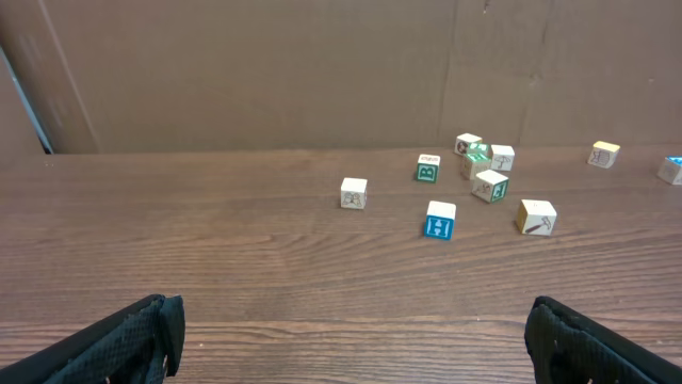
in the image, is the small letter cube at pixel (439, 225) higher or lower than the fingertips The small letter cube at pixel (439, 225) is higher in the image.
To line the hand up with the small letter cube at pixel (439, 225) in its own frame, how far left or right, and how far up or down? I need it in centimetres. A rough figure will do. Move the gripper 11 centimetres to the right and 13 centimetres down.
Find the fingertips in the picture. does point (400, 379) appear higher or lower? Point (400, 379) is lower in the picture.
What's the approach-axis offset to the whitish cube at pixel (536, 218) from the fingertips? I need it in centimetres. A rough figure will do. 26 centimetres.
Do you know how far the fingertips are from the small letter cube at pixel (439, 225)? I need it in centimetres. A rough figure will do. 31 centimetres from the fingertips.
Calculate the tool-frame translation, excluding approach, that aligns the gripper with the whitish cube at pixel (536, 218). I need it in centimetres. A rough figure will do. Aligning the claw with the whitish cube at pixel (536, 218) in the gripper frame takes 22 centimetres to the right and 12 centimetres down.
